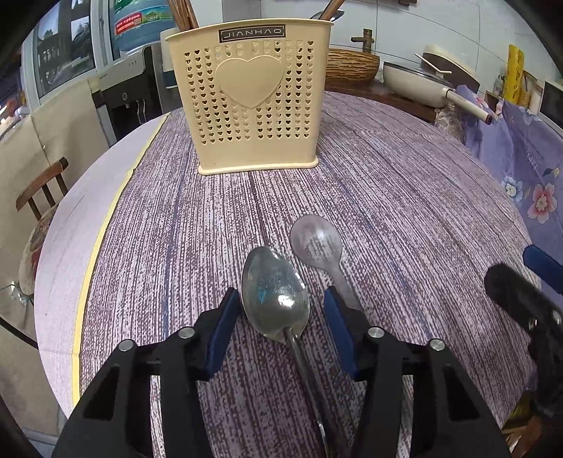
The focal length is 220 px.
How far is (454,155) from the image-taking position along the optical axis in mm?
276

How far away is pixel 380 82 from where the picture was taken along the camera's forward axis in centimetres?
73.4

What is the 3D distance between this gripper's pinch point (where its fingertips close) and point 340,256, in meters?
0.047

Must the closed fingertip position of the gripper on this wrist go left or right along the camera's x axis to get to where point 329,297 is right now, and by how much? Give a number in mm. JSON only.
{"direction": "right", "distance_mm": 25}

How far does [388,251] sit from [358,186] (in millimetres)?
81

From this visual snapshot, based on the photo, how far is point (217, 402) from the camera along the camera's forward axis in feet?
0.281

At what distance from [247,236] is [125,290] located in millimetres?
106

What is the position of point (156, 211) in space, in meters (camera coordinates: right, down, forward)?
(-0.122, -0.024, 0.183)

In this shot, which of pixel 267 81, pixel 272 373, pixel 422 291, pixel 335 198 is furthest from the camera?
pixel 335 198

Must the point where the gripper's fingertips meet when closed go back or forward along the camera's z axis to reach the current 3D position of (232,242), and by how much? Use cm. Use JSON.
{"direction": "forward", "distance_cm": 2.6}

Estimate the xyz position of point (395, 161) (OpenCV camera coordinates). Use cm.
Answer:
(14.7, -9.7, 24.0)

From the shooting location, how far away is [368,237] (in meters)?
0.158

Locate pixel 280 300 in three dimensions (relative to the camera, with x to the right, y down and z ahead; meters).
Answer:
(-0.001, 0.032, 0.106)

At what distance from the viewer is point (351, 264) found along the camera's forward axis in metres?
0.143

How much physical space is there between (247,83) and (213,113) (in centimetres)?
4.4

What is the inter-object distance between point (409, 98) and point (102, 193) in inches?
34.05

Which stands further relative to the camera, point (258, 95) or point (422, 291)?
point (258, 95)

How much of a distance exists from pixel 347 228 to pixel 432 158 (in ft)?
0.760

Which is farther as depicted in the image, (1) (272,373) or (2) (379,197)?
(2) (379,197)

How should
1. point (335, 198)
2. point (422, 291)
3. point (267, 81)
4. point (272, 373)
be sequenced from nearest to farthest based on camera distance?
1. point (272, 373)
2. point (422, 291)
3. point (267, 81)
4. point (335, 198)

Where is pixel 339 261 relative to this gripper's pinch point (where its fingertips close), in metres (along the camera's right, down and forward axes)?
(0.040, -0.018, 0.014)

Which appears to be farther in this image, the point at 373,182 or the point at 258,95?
the point at 373,182

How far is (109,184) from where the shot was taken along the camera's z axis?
225mm

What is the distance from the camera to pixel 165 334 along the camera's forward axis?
0.110 m

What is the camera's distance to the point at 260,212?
0.578 ft

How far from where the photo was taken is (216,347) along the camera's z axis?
75 mm

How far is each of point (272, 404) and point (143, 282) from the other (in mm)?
120
